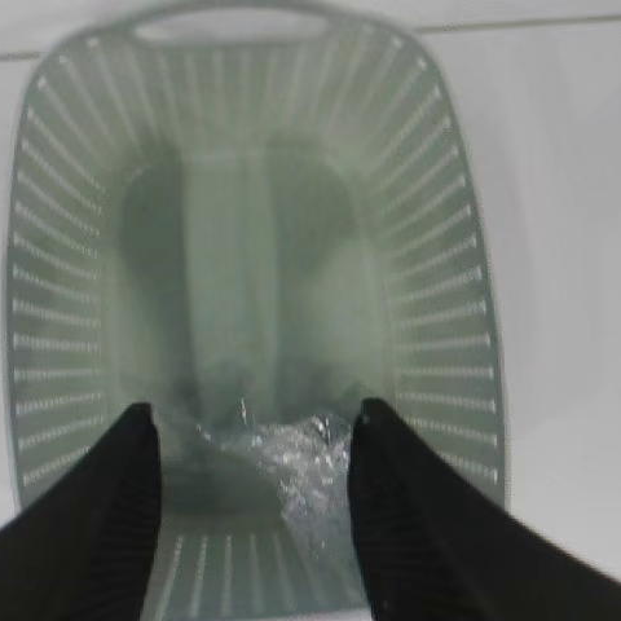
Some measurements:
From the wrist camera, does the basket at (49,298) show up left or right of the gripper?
left
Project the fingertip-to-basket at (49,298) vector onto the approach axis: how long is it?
11.4 centimeters
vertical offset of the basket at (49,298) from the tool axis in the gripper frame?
down: 2.8 centimeters
